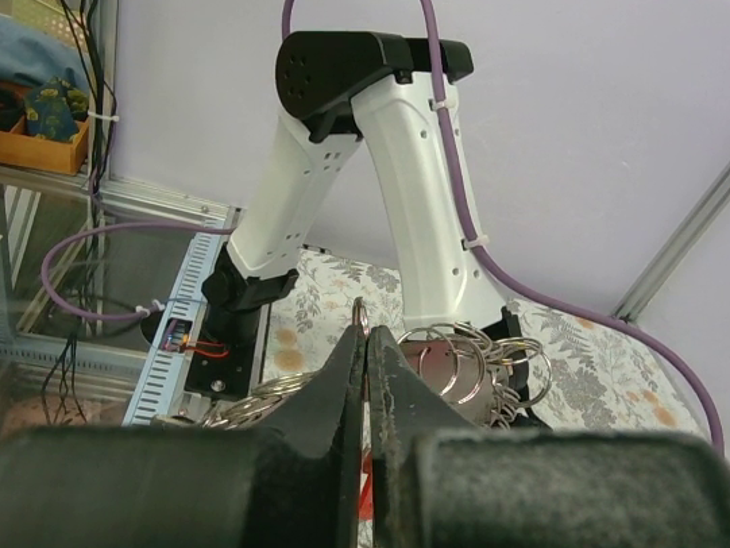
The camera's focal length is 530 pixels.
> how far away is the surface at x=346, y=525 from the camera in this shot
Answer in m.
Approx. 0.059 m.
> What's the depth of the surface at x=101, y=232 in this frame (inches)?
Approx. 29.7 in.
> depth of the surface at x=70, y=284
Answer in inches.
Approx. 26.1 in.
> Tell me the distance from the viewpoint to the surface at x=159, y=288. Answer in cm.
Approx. 70.7 cm.
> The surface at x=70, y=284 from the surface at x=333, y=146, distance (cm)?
Approx. 42.4 cm.
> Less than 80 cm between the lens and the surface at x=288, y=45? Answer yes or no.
Yes.
